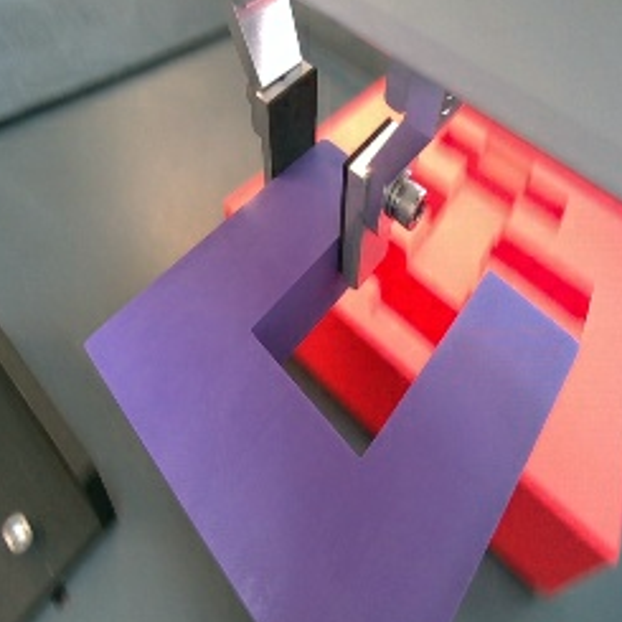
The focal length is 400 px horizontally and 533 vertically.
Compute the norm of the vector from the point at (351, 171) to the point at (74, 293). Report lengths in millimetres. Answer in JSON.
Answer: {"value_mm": 212}
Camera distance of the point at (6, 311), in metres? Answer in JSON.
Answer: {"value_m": 0.24}
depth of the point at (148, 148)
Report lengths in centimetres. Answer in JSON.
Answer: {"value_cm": 34}
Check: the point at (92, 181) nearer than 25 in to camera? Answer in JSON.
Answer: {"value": true}
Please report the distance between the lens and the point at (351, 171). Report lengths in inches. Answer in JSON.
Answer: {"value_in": 5}
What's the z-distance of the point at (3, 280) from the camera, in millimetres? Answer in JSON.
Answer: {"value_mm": 247}
